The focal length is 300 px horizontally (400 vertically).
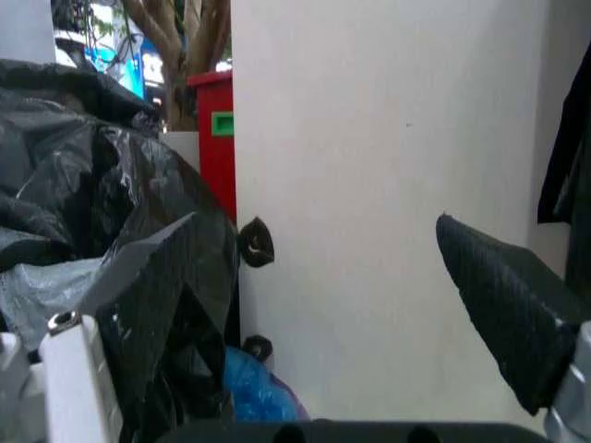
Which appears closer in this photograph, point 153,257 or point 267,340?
point 153,257

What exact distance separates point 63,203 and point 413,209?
16.76 inches

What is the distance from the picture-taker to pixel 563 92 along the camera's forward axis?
36.0 cm

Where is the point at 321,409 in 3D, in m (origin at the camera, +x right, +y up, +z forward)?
(0.050, -0.241, 0.521)

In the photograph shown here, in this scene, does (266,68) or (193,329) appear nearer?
(193,329)

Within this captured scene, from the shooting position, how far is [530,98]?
0.37 m

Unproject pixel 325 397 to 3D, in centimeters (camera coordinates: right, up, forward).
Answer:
(5.6, -22.3, 51.6)

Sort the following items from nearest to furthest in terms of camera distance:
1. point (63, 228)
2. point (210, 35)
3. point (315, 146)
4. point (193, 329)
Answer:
point (63, 228)
point (193, 329)
point (315, 146)
point (210, 35)

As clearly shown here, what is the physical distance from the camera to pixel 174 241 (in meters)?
0.11

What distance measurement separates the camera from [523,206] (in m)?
0.39

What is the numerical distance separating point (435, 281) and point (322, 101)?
0.26m

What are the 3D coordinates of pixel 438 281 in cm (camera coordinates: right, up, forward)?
(21.1, -6.2, 43.4)

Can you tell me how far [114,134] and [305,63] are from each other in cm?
27.7

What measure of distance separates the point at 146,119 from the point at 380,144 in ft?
1.81

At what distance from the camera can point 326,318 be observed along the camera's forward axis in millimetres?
496

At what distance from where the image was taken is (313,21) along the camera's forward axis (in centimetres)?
43.6

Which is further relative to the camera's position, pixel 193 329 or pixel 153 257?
pixel 193 329

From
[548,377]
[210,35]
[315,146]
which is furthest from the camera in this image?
[210,35]

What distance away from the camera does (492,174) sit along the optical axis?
39.5 centimetres

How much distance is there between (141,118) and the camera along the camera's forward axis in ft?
2.27

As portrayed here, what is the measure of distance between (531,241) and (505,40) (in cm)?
19.6

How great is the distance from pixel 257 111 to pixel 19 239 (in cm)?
32.7

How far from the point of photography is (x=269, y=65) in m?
0.47
